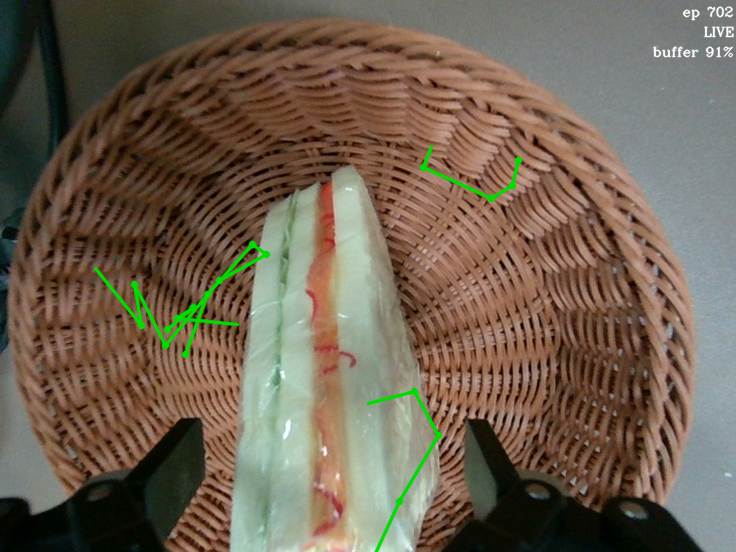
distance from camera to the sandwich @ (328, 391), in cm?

13.6

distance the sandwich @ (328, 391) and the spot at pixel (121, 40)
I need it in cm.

20.3

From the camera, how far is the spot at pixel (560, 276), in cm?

19.6

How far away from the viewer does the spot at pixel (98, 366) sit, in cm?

22.9

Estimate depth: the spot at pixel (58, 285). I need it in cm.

20.4

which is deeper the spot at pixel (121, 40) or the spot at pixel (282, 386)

spot at pixel (121, 40)

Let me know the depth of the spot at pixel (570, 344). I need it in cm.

20.7

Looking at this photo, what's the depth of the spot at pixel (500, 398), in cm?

21.9

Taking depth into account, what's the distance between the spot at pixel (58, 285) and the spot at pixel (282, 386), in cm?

13.7

